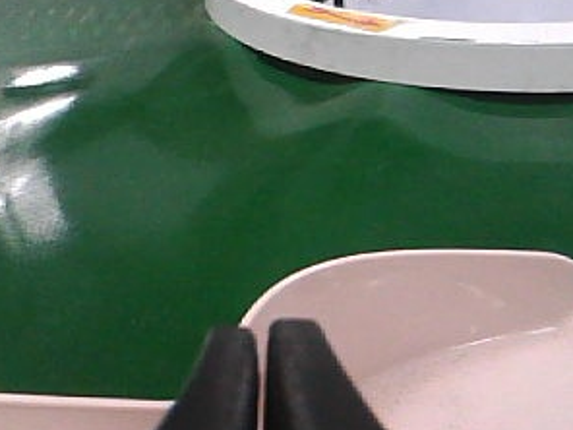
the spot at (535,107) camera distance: 569 mm
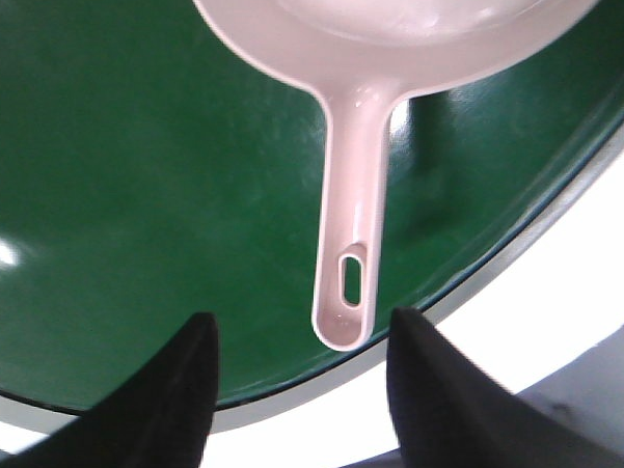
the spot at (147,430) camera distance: 71 mm
